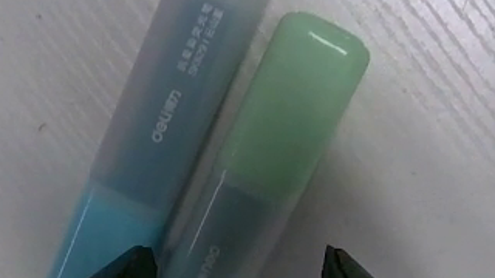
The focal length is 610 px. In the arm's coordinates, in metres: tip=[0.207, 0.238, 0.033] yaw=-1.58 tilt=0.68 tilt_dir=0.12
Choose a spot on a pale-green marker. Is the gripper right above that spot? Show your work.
Pale-green marker: pixel (273, 147)
Spot straight below the gripper: (243, 250)
Error right in the image ≈ 0.008 m
Error up in the image ≈ 0.028 m
Image right, in the arm's axes = (cos(yaw), sin(yaw)) = (cos(-1.58), sin(-1.58)) = (-0.009, -1.000)
Image up, in the arm's axes = (-sin(yaw), cos(yaw)) = (1.000, -0.009)
Move = error right × image right + error up × image up = 0.008 × (-0.009, -1.000) + 0.028 × (1.000, -0.009) = (0.028, -0.008) m
Goal = tip + move = (0.207, 0.238) + (0.028, -0.008) = (0.235, 0.230) m
Distance to move = √(0.028² + (-0.008)²) = 0.029 m
Lined up (within 0.02 m)? 0.029 ≥ 0.02, so no
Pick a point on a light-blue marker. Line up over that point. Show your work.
Light-blue marker: pixel (155, 125)
Spot straight below the gripper: (243, 250)
Error right in the image ≈ -0.022 m
Error up in the image ≈ 0.033 m
Image right, in the arm's axes = (cos(yaw), sin(yaw)) = (cos(-1.58), sin(-1.58)) = (-0.009, -1.000)
Image up, in the arm's axes = (-sin(yaw), cos(yaw)) = (1.000, -0.009)
Move = error right × image right + error up × image up = -0.022 × (-0.009, -1.000) + 0.033 × (1.000, -0.009) = (0.033, 0.022) m
Goal = tip + move = (0.207, 0.238) + (0.033, 0.022) = (0.240, 0.260) m
Distance to move = √(0.033² + 0.022²) = 0.040 m
Already lined up (within 0.02 m)? 0.040 ≥ 0.02, so no
